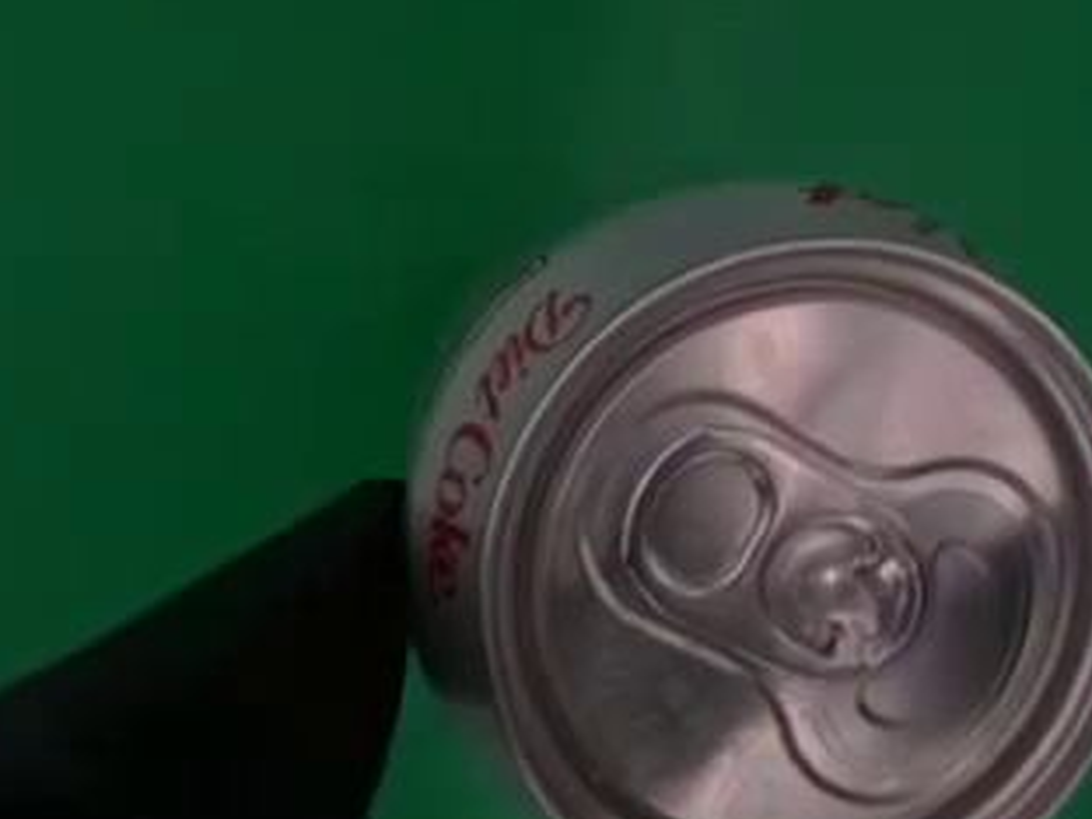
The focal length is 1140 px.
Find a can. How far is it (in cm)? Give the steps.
Position in the image: (782, 519)
Edges: (515, 284), (1049, 818)
Span in the image = √((1049 − 515)² + (818 − 284)²) = 755 px
Physical span ≈ 5.9 cm
Distance = focal length × physical span / span in the image = 1140 × 5.9 / 755 = 8.9 cm
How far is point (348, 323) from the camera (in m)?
0.198
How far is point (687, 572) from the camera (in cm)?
8.5
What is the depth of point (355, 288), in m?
0.198
